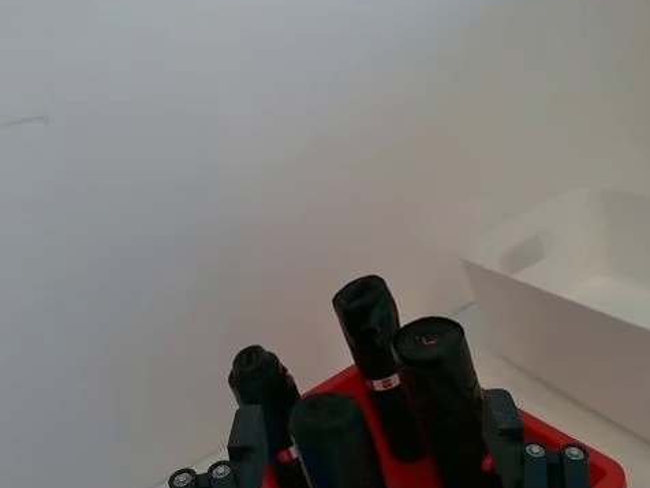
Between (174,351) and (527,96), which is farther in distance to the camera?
(527,96)

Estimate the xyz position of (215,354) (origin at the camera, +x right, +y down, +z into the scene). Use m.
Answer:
(-0.106, 0.108, 0.530)

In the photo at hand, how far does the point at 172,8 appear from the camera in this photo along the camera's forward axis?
457 millimetres

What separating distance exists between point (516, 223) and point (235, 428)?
464mm

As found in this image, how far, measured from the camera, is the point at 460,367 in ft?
1.023

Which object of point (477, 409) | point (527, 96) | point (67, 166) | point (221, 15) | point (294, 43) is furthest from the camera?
point (527, 96)

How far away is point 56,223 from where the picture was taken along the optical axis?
44.9cm

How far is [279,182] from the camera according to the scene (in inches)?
20.72

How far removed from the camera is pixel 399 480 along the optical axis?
43.9 cm

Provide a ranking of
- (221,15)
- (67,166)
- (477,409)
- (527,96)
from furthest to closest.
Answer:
(527,96) > (221,15) > (67,166) > (477,409)

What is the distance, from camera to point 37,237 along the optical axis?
1.457 feet

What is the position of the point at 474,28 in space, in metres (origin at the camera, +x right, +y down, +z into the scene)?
(0.168, -0.242, 0.592)

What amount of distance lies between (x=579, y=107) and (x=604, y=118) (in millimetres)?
53

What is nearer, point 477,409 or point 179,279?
point 477,409

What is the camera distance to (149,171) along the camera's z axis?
0.473m

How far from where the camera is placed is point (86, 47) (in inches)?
17.14

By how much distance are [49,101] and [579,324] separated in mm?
446

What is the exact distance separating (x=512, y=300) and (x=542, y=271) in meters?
0.142

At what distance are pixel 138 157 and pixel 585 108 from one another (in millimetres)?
563

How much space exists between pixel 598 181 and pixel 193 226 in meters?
0.557

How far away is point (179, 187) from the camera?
48.6 centimetres

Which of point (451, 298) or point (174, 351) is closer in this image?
point (174, 351)

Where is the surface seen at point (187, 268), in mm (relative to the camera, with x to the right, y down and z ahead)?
(-126, 23, 503)
